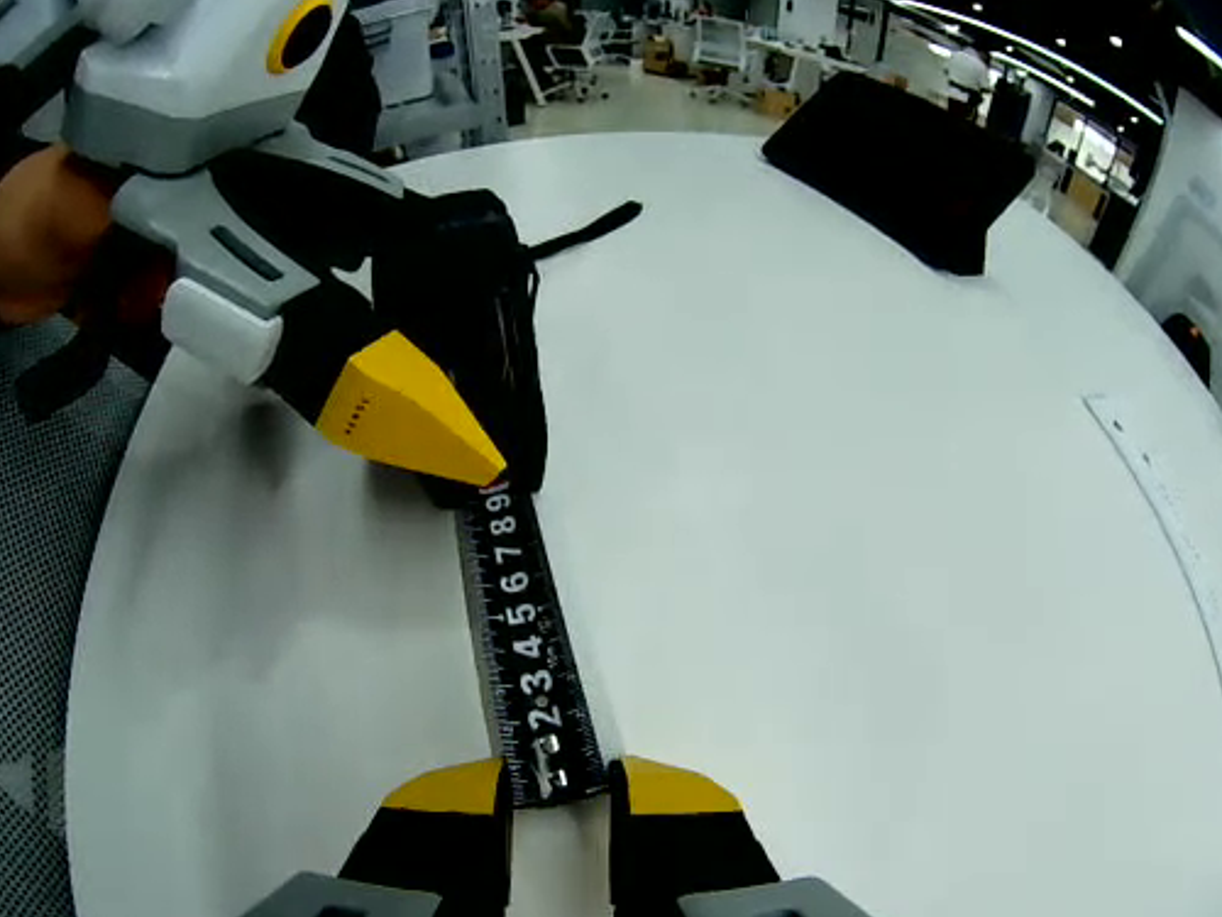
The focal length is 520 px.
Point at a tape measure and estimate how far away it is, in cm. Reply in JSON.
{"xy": [534, 688], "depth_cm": 11.5}
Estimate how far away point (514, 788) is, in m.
0.10
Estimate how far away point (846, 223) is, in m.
0.31
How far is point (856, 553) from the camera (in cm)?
15.6
